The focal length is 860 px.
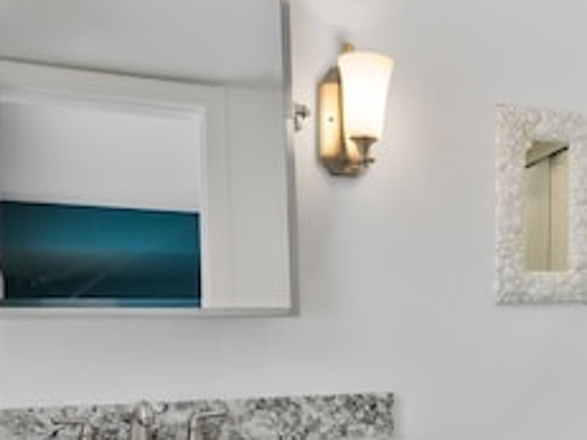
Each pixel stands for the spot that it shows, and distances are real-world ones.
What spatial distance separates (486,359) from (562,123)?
66 centimetres

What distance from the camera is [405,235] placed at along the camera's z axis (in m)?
2.07

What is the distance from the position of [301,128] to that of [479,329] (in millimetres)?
653

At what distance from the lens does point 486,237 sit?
2.12 metres

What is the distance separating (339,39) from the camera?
2.08m

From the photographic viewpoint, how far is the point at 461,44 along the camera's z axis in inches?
84.9

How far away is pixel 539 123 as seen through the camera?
7.15ft

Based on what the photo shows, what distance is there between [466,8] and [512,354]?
882mm

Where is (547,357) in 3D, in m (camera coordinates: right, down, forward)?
(0.66, 0.36, 2.14)

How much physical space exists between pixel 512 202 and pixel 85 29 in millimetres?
1038

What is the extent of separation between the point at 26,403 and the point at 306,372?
1.86ft

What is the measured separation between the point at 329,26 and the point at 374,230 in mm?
483

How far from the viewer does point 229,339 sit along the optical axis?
1939 millimetres

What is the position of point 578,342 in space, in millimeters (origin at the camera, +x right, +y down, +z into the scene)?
(756, 323, 2178)

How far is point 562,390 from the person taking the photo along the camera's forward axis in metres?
2.15

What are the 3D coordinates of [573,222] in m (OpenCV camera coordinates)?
(0.74, 0.00, 2.19)

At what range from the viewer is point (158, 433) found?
185 cm

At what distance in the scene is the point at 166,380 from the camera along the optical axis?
189cm
